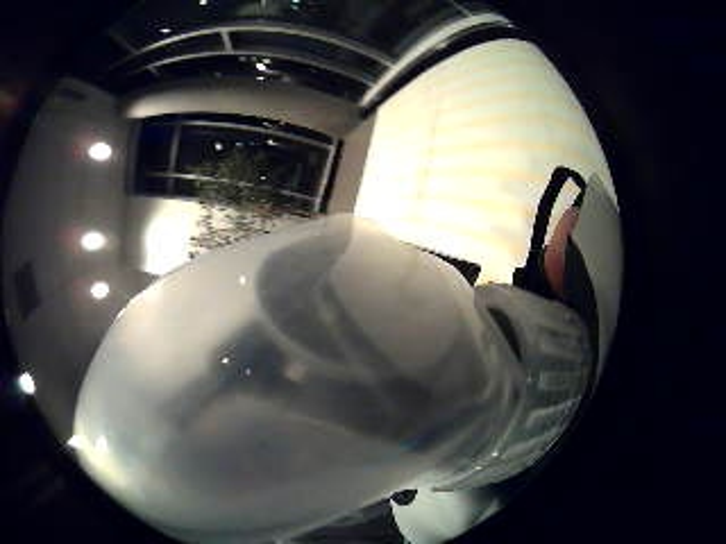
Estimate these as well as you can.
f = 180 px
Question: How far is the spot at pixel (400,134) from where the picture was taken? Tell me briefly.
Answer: The camera is 480 mm from the spot at pixel (400,134).

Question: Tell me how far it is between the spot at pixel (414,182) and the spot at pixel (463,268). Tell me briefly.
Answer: ~274 mm

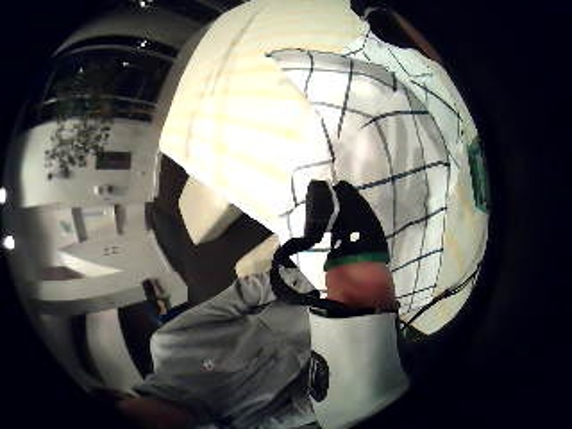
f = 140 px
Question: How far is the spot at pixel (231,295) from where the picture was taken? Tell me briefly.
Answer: The camera is 373 mm from the spot at pixel (231,295).

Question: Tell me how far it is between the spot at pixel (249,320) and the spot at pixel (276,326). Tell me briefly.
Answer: ~76 mm

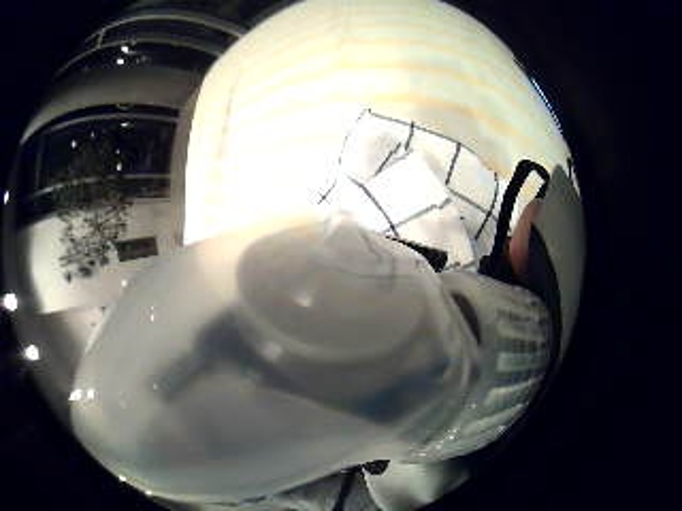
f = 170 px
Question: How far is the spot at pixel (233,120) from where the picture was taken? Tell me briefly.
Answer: The camera is 334 mm from the spot at pixel (233,120).

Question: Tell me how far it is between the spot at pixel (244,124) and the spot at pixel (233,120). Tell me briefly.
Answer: ~63 mm

